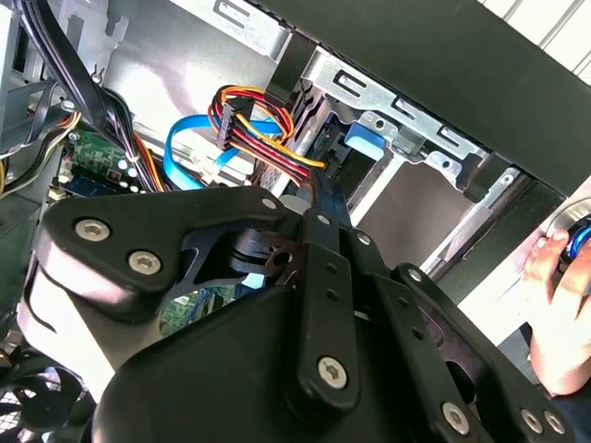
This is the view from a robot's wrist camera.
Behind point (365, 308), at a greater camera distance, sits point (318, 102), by 8.8 centimeters.
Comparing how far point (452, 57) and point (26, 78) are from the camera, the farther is point (26, 78).
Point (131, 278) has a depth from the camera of 6.8 centimeters.
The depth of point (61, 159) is 30.2 centimeters.
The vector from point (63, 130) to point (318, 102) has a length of 21.1 centimeters.
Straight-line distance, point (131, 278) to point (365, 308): 6.2 centimeters.
